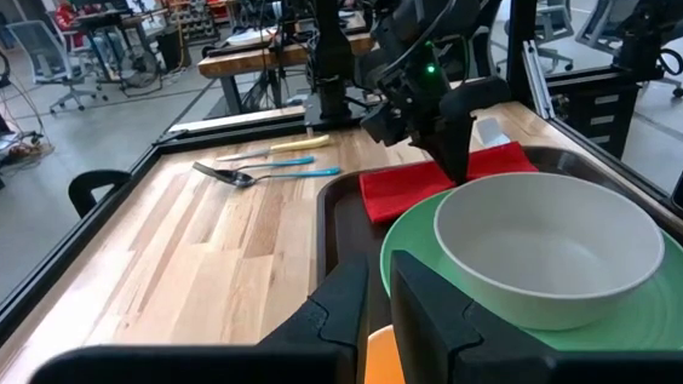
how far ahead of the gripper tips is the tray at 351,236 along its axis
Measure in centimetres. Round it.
34 centimetres
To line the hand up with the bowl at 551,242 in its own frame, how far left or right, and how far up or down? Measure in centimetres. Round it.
19 centimetres to the right; 12 centimetres down
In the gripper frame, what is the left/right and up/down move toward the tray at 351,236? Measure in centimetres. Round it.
1 centimetre to the left; 15 centimetres down
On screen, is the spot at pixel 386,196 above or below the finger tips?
above
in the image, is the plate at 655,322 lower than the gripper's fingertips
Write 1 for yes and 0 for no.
1
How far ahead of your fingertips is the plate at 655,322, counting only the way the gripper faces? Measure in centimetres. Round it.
15 centimetres
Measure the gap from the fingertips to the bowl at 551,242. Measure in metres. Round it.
0.34 metres
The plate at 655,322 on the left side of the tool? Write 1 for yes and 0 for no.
0
